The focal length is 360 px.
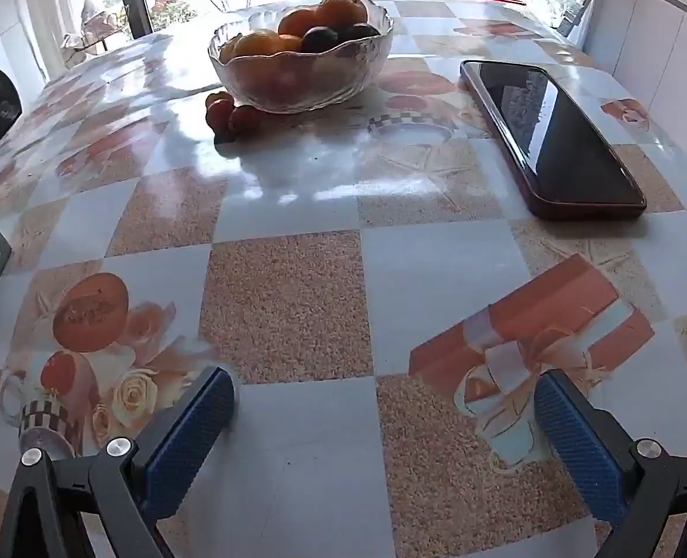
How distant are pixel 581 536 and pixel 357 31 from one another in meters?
0.275

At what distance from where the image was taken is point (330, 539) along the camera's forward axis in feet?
0.284

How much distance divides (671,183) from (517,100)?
0.396 feet

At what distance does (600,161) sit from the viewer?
15.8 centimetres

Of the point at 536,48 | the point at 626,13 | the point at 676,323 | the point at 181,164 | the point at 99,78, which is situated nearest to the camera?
the point at 676,323

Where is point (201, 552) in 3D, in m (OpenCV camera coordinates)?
(-0.048, 0.087, 0.085)

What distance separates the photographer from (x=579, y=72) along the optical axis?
243 millimetres

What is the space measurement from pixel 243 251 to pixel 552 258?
0.133 metres

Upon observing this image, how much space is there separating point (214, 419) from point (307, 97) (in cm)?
17.7

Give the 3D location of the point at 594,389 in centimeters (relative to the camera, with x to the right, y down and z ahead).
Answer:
(8.9, 4.1, 10.2)

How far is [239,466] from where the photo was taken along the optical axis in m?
0.101

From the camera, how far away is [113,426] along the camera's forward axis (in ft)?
0.362

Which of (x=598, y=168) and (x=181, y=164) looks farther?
(x=181, y=164)

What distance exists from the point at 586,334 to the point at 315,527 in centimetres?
11.7

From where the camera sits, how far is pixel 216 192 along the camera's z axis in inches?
6.95

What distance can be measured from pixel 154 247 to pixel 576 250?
0.648 feet

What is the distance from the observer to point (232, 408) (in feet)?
0.363

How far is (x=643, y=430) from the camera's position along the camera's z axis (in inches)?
3.52

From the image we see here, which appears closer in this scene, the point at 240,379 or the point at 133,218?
the point at 240,379

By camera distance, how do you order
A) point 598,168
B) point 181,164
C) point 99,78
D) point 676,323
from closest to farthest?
point 676,323 < point 598,168 < point 181,164 < point 99,78

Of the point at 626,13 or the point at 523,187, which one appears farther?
the point at 626,13

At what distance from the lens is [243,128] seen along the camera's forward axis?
0.651 ft

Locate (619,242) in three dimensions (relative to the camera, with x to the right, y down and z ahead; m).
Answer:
(0.132, -0.017, 0.136)
